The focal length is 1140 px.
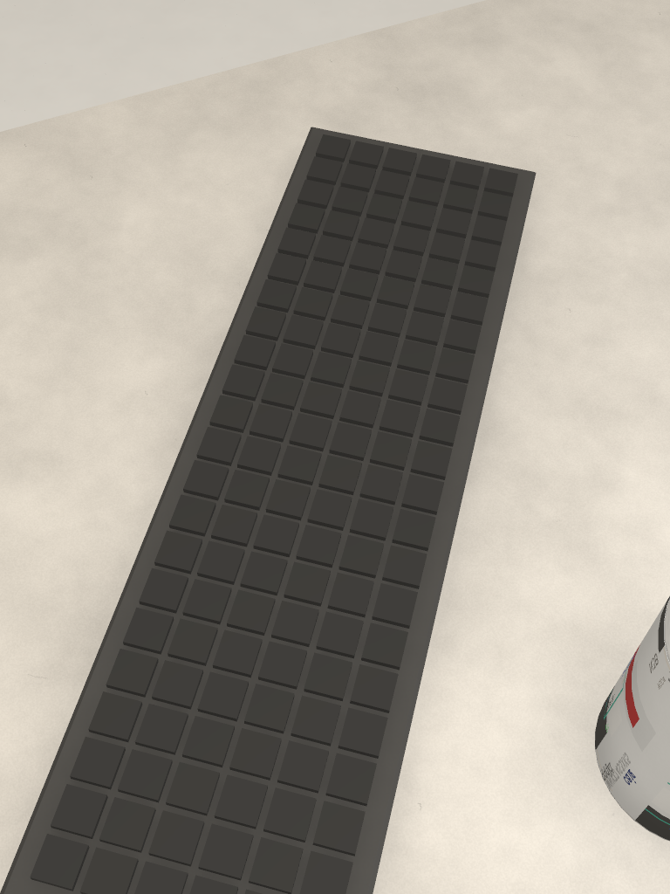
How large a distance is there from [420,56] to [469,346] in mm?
247

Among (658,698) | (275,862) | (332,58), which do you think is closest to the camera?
(658,698)

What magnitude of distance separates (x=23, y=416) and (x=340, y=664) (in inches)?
7.88

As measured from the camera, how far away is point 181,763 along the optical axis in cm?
43.4

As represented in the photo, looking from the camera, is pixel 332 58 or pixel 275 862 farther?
pixel 332 58

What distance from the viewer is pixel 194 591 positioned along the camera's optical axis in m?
0.48

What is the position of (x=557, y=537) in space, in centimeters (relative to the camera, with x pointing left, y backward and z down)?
(-10.1, -51.7, 4.1)

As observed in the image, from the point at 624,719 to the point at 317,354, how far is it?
0.23m

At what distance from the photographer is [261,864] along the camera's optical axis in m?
0.41

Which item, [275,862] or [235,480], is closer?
[275,862]

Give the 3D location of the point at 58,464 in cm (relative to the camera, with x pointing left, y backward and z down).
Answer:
(12.8, -52.9, 0.8)

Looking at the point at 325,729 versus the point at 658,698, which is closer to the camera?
the point at 658,698

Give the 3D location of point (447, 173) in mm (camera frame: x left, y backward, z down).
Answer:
(-62, -630, -151)

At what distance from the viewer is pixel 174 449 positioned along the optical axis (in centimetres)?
53.6

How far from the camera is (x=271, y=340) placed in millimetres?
558

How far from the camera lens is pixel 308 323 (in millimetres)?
561

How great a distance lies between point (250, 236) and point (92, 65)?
1260 millimetres

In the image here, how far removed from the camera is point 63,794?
1.398 ft

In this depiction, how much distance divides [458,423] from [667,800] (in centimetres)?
19.4

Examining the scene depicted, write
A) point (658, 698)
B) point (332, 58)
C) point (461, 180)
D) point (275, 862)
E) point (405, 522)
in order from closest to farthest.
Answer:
point (658, 698), point (275, 862), point (405, 522), point (461, 180), point (332, 58)

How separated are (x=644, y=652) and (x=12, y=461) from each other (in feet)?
0.97

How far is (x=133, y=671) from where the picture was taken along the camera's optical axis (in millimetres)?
455

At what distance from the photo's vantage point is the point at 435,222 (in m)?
0.61
